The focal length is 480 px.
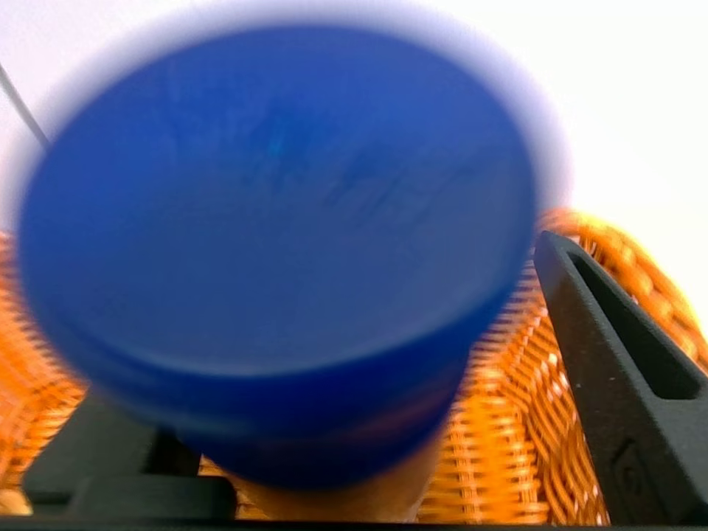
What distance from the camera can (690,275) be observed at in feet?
0.846

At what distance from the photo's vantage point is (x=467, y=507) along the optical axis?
0.189 metres

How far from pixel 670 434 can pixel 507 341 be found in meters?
0.137

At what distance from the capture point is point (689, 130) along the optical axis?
19.2cm

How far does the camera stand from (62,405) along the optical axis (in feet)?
0.738

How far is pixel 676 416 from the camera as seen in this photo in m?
0.082

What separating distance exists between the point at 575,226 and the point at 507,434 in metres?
0.092

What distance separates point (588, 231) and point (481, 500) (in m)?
0.116

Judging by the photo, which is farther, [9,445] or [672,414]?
[9,445]

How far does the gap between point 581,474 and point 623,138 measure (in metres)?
0.130

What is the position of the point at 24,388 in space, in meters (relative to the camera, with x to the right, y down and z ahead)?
(-0.151, 0.056, 0.215)

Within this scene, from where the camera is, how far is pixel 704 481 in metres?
0.072

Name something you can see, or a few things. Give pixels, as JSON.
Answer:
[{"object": "blurred blue cap", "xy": [273, 221]}]

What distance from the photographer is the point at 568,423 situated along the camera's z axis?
0.181m

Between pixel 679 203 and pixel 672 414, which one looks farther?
pixel 679 203

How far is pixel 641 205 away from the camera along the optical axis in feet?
0.721

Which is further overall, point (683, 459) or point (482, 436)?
point (482, 436)

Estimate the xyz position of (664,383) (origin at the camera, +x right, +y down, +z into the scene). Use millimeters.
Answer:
(60, 23, 94)
